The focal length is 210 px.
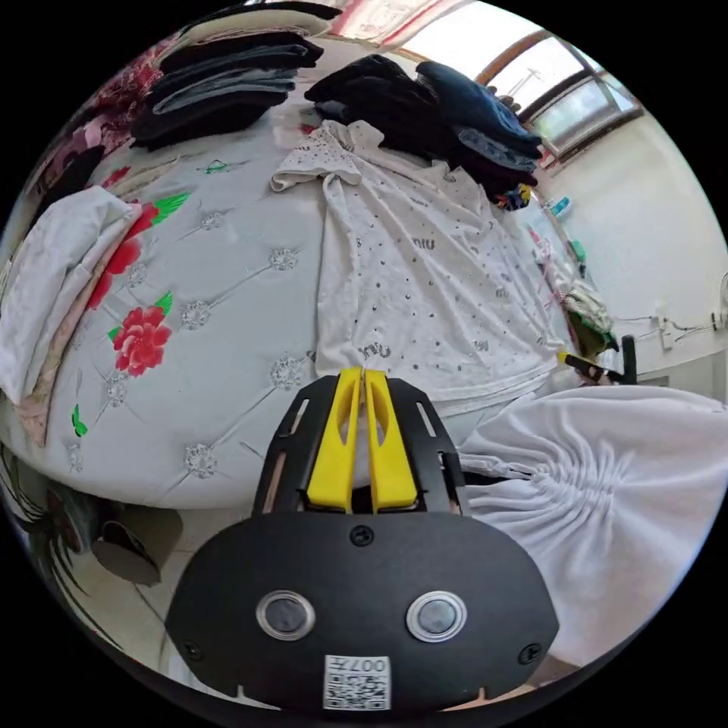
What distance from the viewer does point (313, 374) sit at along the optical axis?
0.749 feet

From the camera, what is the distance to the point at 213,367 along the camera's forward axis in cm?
19.2

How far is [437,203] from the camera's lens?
38.6cm

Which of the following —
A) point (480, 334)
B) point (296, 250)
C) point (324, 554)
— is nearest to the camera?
point (324, 554)

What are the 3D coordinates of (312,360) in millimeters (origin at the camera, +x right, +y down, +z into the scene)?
(-59, -12, 232)

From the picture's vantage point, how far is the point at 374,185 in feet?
1.047

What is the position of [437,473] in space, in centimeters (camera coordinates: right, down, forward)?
(2.5, 3.6, 6.8)

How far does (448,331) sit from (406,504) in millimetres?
293

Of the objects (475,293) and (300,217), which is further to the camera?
(475,293)

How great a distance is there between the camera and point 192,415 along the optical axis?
0.173 m

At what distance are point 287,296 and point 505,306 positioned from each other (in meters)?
0.420

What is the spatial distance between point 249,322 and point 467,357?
0.306m

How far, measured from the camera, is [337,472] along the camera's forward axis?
68 mm

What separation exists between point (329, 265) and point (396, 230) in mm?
146

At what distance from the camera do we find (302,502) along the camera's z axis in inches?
2.39

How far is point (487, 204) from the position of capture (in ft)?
1.623

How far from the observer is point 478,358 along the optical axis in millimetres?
321

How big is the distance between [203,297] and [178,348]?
0.215ft

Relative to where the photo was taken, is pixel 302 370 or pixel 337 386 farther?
pixel 302 370

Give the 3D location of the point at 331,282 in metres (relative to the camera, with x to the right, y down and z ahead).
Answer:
(-0.044, -0.113, 0.258)

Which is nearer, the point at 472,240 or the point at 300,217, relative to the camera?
the point at 300,217

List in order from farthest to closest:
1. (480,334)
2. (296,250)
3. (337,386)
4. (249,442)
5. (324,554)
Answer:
(480,334), (296,250), (249,442), (337,386), (324,554)

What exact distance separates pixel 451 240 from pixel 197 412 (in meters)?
0.496
